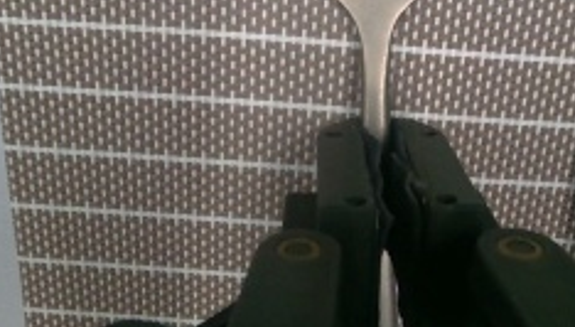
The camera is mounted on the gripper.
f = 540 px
### How far is the striped mat near 178,141 from me, looking through this camera?
11.0 centimetres.

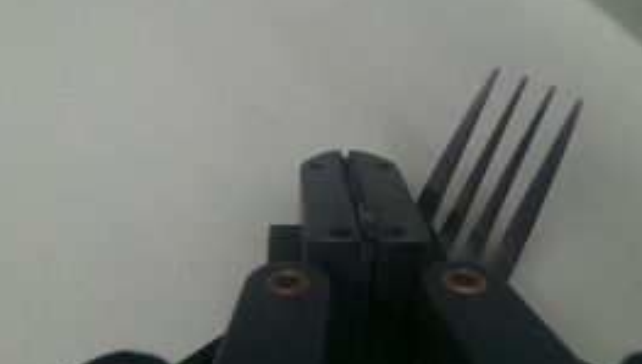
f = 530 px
### How far is the thin metal fork near 501,191 from me, looking through this camera?
12.2 centimetres.

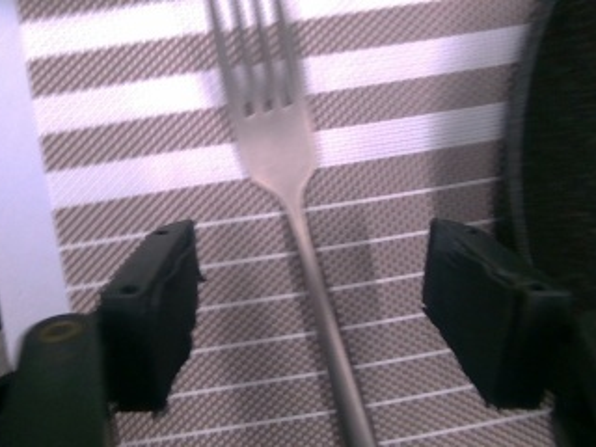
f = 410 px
### How far is point 563,231 from me, looking through this camera?
11.6 centimetres.

